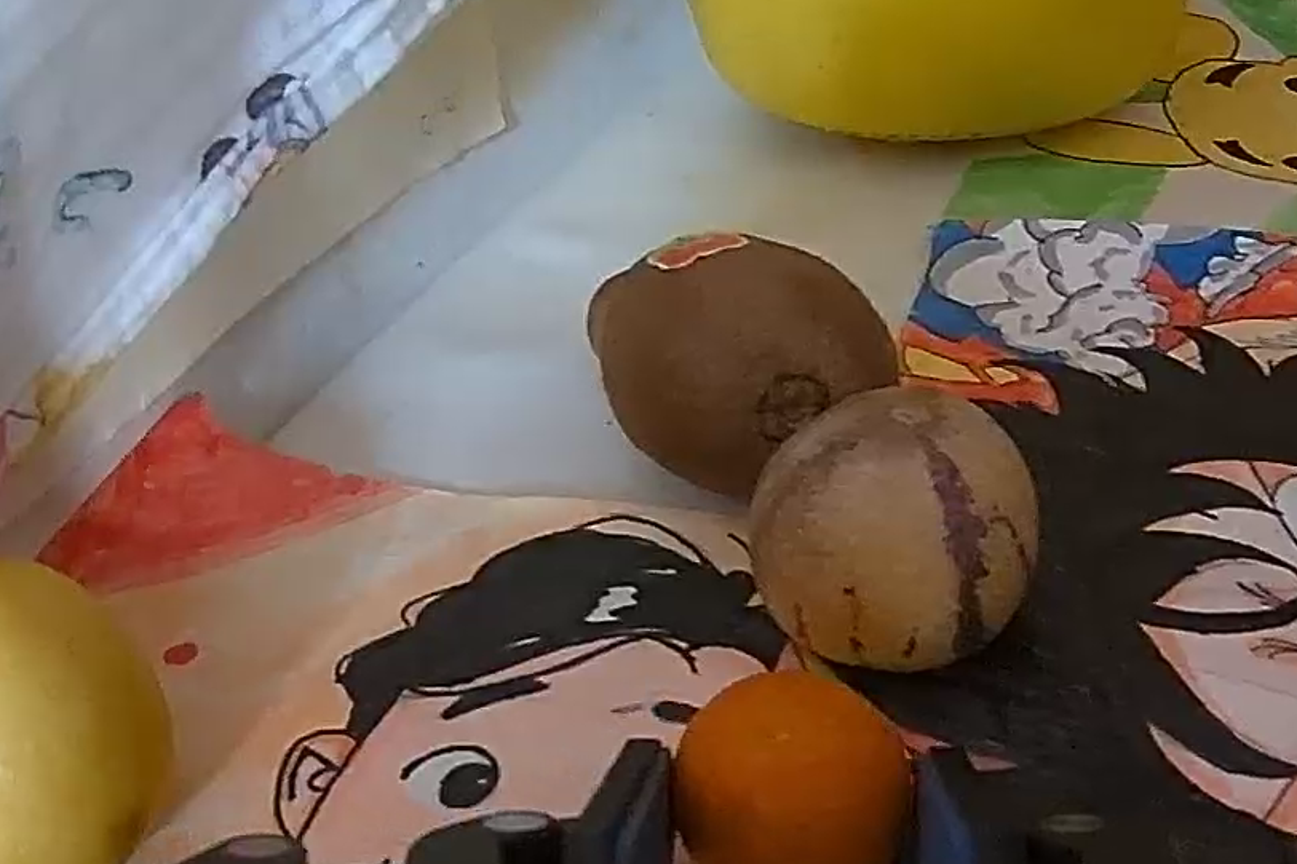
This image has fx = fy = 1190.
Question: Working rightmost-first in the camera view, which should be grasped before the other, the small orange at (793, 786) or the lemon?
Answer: the small orange

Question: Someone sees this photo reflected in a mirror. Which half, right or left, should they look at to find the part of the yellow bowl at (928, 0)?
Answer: left

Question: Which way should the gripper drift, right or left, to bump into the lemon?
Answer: left

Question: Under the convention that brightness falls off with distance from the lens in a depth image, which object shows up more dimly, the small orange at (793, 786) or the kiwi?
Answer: the kiwi

